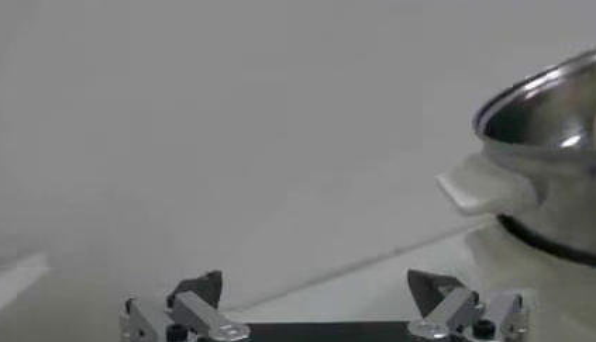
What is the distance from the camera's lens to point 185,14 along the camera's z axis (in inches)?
23.82

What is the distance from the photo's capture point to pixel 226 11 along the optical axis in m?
0.61

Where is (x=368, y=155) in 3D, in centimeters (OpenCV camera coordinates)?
(9.9, -2.2, 65.7)

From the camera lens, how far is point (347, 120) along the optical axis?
0.64 m

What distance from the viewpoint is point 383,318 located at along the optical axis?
552mm

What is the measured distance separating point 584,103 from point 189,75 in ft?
1.51

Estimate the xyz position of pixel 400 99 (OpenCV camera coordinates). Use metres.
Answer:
(0.141, -0.099, 0.638)

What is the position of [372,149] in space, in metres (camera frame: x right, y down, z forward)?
(0.105, -0.030, 0.655)

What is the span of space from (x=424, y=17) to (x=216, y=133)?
1.051 feet

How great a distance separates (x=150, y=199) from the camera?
66.7 centimetres

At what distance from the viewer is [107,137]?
0.64 m

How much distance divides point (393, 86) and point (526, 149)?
1.239 feet

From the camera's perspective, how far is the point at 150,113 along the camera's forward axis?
636 millimetres

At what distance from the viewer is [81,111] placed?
24.94 inches

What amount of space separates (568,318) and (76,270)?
64.6 centimetres

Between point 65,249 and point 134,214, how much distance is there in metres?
0.12

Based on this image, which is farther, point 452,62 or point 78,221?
point 78,221

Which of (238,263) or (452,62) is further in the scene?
(238,263)

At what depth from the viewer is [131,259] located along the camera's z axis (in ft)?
2.26

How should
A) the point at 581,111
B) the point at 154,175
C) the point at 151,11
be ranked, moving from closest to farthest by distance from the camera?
the point at 581,111
the point at 151,11
the point at 154,175

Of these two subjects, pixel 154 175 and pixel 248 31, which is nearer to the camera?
pixel 248 31

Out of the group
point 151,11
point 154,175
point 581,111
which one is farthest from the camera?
point 154,175

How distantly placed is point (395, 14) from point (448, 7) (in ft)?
0.23
